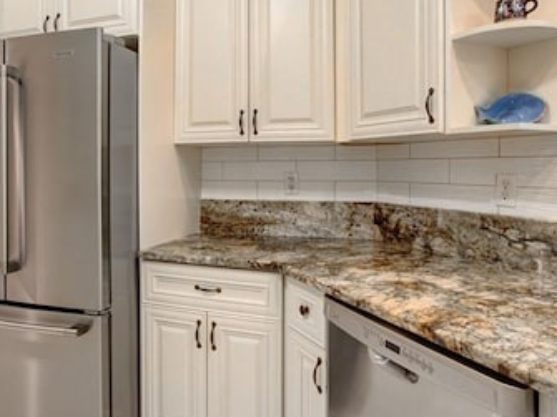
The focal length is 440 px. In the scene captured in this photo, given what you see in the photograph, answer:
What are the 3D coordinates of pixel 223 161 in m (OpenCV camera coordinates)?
(-0.33, -0.27, 2.50)

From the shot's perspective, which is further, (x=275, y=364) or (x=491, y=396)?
(x=275, y=364)

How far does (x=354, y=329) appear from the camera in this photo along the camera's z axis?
53.1 inches

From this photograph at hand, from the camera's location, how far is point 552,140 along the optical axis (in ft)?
5.15

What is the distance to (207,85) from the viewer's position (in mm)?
2145

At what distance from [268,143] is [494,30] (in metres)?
1.07

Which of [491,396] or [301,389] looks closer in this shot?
[491,396]

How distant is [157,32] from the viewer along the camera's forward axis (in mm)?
2008

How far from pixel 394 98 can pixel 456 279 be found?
0.70 metres

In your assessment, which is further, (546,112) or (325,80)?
(325,80)

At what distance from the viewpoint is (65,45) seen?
1.61 metres

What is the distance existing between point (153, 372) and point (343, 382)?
3.04 ft

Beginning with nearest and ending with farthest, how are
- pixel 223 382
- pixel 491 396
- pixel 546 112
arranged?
pixel 491 396 → pixel 546 112 → pixel 223 382

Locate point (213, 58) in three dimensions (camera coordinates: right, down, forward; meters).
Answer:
(-0.33, -0.75, 2.13)

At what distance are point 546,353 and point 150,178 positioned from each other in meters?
1.59

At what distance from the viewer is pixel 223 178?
2506 millimetres

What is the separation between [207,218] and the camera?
252 cm

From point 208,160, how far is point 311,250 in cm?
86

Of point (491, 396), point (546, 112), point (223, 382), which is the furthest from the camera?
point (223, 382)

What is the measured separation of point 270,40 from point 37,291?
1.51 m

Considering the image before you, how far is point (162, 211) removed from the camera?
2.13 meters

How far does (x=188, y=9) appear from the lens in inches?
84.2

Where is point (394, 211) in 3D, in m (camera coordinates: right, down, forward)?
(0.55, 0.00, 2.23)
